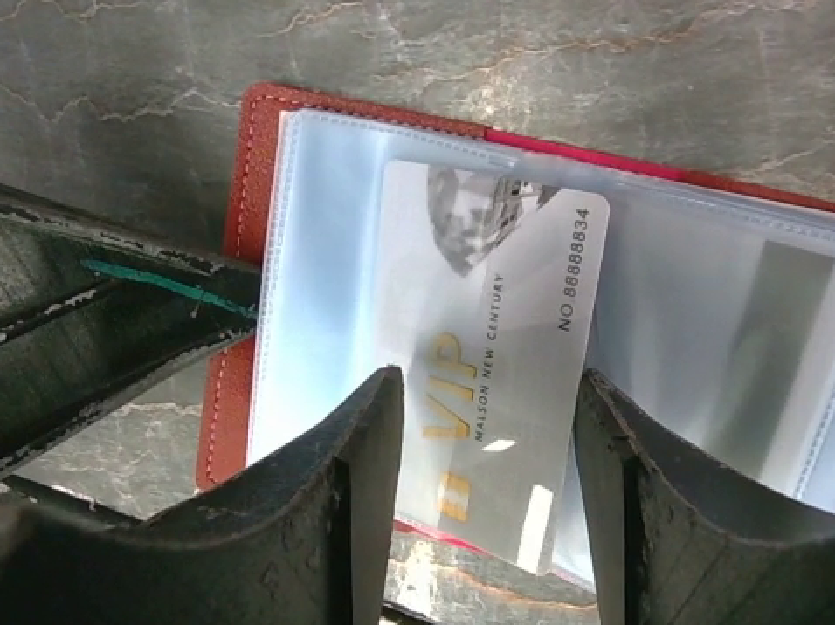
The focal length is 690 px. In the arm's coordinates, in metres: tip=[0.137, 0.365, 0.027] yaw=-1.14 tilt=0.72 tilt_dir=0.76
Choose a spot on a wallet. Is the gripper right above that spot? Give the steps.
Wallet: pixel (772, 322)
Going straight down, the gripper lands at: (490, 382)
Error right in the picture ≈ 0.058 m
Error up in the picture ≈ 0.016 m
Picture right, in the arm's axes = (cos(yaw), sin(yaw)) = (cos(-1.14), sin(-1.14)) = (0.418, -0.909)
Picture up, in the arm's axes = (-sin(yaw), cos(yaw)) = (0.909, 0.418)
Move = error right * picture right + error up * picture up = 0.058 * (0.418, -0.909) + 0.016 * (0.909, 0.418) = (0.039, -0.046) m
Target = tip + move = (0.137, 0.365) + (0.039, -0.046) = (0.176, 0.319) m
Length of the move = sqrt(0.039^2 + (-0.046)^2) = 0.060 m
Lined up (within 0.02 m)? 0.060 >= 0.02, so no
